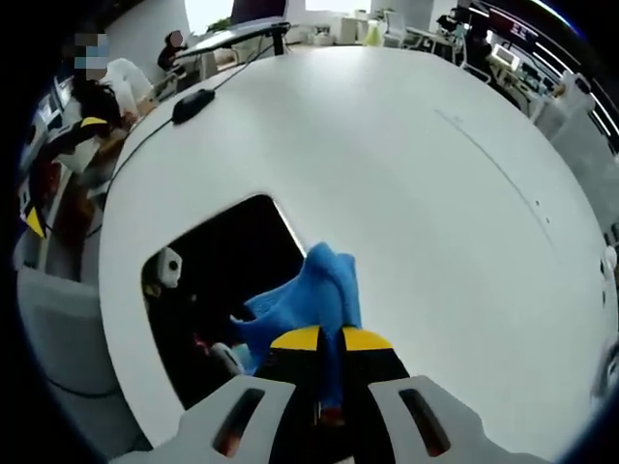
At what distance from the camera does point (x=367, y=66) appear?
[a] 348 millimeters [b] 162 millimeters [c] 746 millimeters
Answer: a
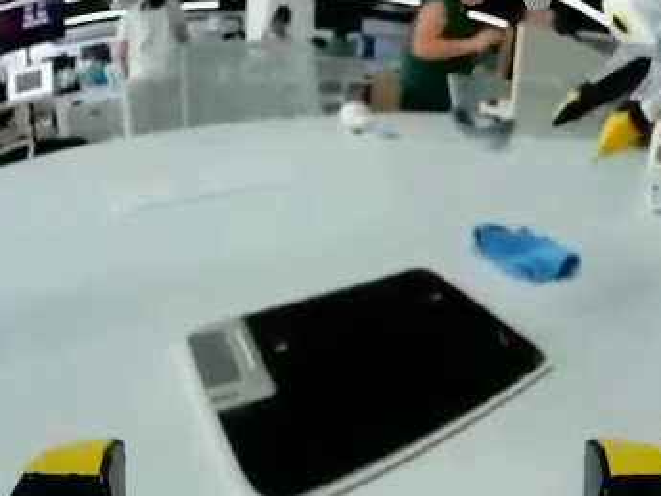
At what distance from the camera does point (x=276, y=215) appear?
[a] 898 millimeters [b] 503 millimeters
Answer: b
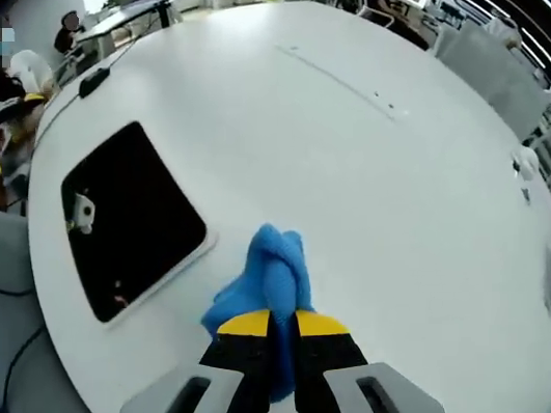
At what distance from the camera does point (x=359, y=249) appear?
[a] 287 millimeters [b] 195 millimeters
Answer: b
